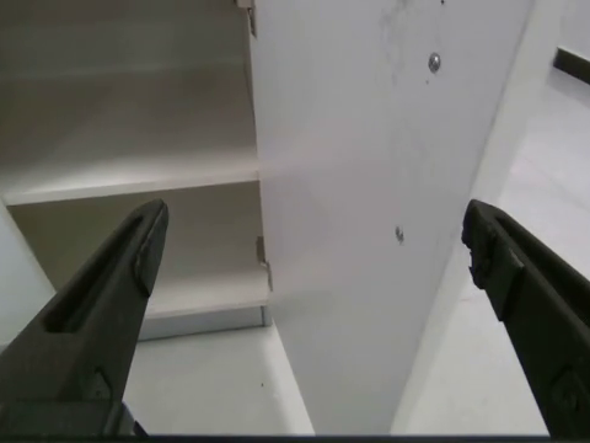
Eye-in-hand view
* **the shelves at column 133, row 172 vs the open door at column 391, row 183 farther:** the shelves
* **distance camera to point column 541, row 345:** 90 mm
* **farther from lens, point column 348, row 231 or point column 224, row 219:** point column 224, row 219
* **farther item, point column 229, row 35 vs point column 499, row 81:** point column 229, row 35
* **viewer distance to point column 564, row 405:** 82 mm
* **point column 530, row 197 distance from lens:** 1130 mm
